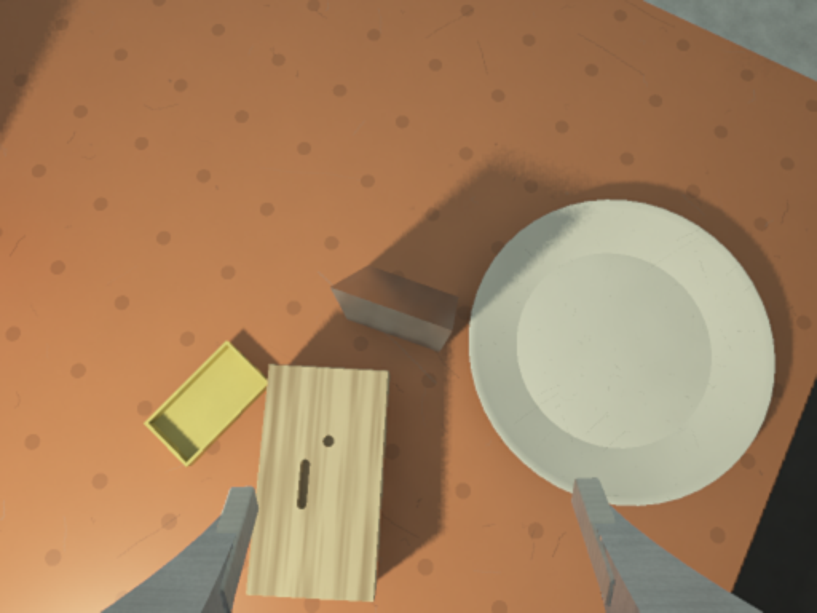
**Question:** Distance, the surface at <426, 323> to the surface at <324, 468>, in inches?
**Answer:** 4

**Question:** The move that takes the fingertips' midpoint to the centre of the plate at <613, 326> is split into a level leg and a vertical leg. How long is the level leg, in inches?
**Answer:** 5

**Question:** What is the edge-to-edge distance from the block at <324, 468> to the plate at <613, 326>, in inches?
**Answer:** 2

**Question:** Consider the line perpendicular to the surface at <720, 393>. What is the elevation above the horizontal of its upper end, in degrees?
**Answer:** 68

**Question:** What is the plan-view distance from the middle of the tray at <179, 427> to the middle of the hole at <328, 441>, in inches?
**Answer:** 3

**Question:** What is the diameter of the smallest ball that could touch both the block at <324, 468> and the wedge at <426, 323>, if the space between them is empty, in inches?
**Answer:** 1

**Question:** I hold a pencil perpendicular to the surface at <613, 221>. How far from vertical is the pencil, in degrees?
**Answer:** 23

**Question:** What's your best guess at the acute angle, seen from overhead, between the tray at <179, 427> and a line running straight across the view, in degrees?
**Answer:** 47

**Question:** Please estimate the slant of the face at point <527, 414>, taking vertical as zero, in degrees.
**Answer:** 68

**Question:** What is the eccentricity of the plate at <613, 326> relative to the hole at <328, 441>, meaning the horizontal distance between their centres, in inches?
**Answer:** 7

